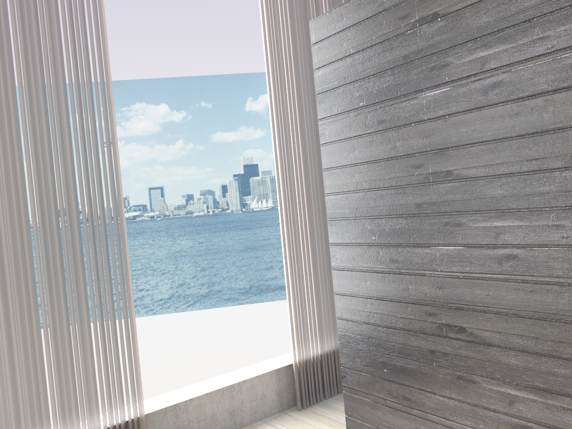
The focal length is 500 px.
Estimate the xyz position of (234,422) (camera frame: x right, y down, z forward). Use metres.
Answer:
(-0.29, 1.16, 2.76)

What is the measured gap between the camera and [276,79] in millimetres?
2945

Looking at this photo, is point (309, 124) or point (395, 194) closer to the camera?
point (395, 194)

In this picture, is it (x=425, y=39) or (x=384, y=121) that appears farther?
(x=384, y=121)

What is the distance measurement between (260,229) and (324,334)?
2868 cm

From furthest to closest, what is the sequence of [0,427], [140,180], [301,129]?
[140,180]
[301,129]
[0,427]

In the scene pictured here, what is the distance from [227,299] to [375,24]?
99.3 feet

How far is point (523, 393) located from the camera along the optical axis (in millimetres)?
1782

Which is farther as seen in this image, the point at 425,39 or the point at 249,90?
the point at 249,90

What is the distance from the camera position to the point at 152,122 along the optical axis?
3080 centimetres

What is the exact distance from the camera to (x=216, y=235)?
31383 millimetres

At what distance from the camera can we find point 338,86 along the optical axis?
93.9 inches

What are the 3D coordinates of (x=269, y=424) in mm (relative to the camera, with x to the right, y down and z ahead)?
(-93, 1189, 2802)

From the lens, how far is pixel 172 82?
101ft

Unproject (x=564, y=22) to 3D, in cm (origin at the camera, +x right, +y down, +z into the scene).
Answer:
(88, -61, 157)

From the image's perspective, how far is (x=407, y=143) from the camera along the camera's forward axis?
2.09 meters

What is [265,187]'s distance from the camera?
1251 inches

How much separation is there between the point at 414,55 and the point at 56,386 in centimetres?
206

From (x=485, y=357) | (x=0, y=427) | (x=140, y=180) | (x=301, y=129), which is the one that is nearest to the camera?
(x=485, y=357)

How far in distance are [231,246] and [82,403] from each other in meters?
29.4

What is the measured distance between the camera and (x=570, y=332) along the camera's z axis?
1.64 m

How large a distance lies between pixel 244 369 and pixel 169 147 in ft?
96.0

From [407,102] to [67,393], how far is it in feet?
6.36
